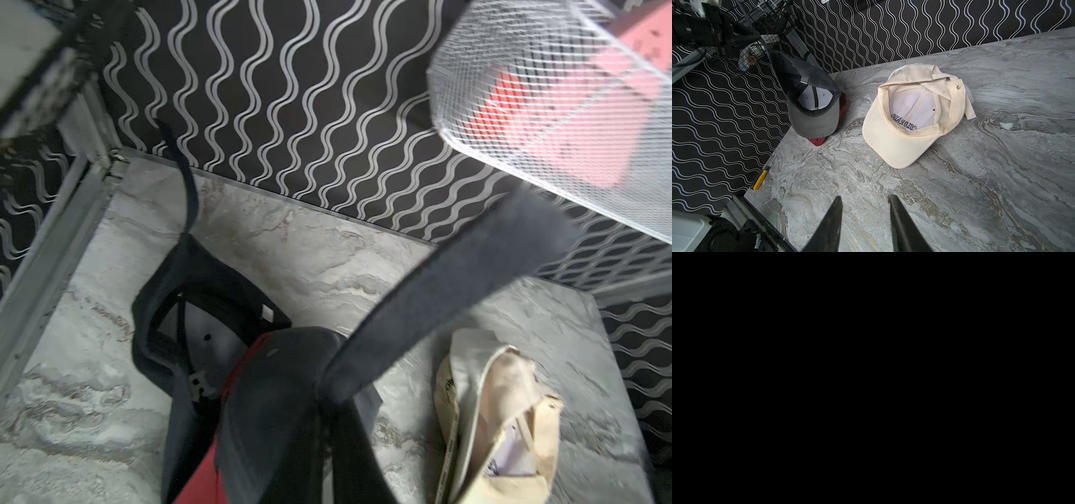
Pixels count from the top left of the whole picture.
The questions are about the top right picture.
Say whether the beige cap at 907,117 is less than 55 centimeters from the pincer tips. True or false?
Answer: True
